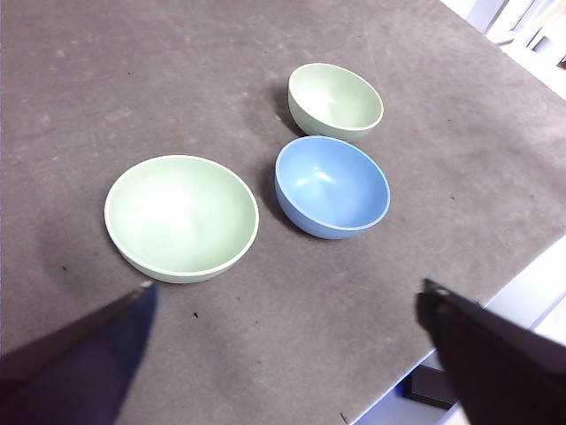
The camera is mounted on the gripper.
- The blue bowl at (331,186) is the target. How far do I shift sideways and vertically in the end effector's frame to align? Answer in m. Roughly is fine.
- Right by 0.05 meters, then down by 0.08 meters
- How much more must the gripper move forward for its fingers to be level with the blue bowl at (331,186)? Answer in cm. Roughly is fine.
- 38 centimeters
